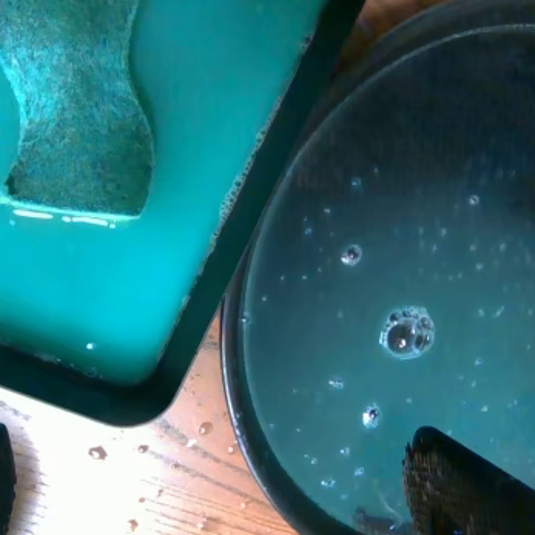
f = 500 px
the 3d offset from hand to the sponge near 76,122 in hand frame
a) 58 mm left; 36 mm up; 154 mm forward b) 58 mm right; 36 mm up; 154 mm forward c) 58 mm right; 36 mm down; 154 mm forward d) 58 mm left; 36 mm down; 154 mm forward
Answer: a
